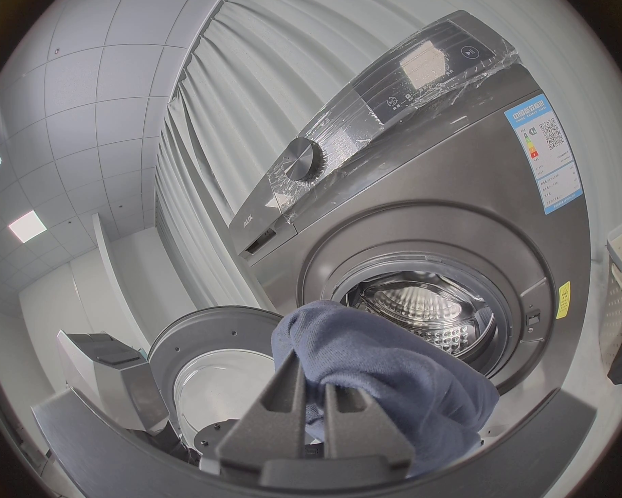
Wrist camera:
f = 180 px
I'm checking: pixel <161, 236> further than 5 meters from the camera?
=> No
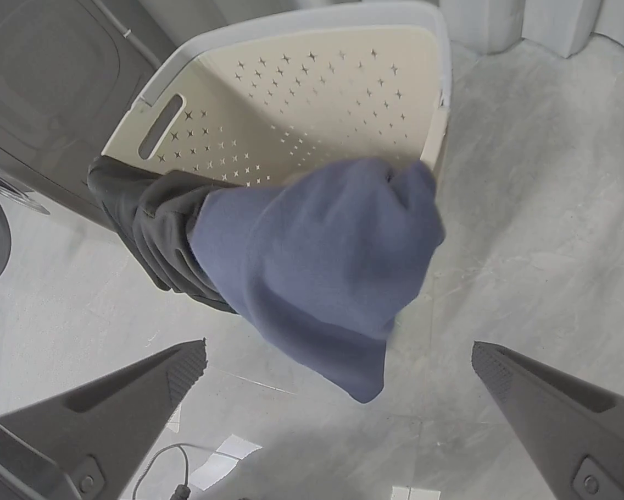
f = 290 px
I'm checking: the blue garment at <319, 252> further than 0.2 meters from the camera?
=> No
